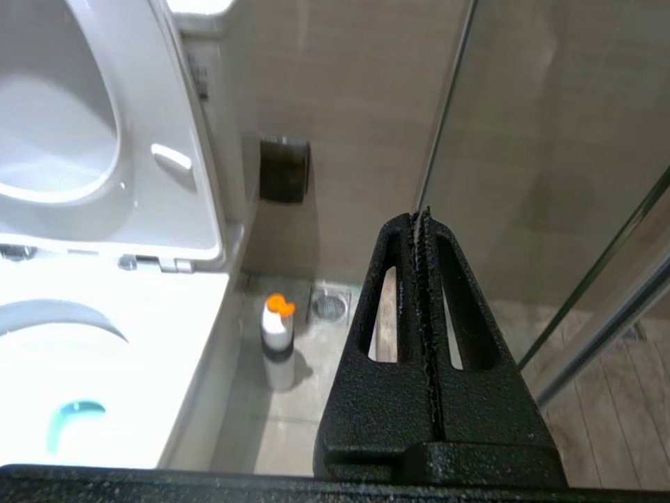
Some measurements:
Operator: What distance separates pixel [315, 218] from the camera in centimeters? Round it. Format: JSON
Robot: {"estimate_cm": 96}
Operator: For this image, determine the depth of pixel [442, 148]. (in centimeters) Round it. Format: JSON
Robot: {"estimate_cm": 73}
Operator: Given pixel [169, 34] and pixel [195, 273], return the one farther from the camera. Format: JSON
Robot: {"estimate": "pixel [195, 273]"}
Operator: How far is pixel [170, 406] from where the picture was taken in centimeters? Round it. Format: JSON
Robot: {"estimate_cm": 50}
